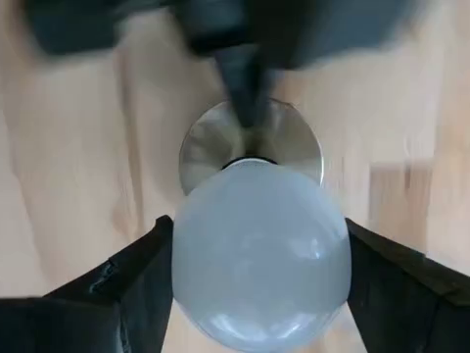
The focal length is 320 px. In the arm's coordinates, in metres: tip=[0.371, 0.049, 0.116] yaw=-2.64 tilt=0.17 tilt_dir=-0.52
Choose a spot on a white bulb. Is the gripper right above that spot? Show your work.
White bulb: at (262, 248)
Where the gripper would land: (257, 232)
Error right in the image ~ 0.002 m
Error up in the image ~ 0.005 m (as if seen from straight overhead; perspective puts the point's pixel below the landing spot)
Image right, in the arm's axes = (cos(yaw), sin(yaw)) = (cos(-2.64), sin(-2.64)) = (-0.877, -0.481)
Image up, in the arm's axes = (-sin(yaw), cos(yaw)) = (0.481, -0.877)
Move = error right * image right + error up * image up = 0.002 * (-0.877, -0.481) + 0.005 * (0.481, -0.877) = (0.001, -0.005) m
Goal = tip + move = (0.371, 0.049) + (0.001, -0.005) = (0.372, 0.044) m
Length of the move = sqrt(0.001**2 + (-0.005)**2) = 0.005 m
Lined up (within 0.02 m)? 0.005 < 0.02, so yes
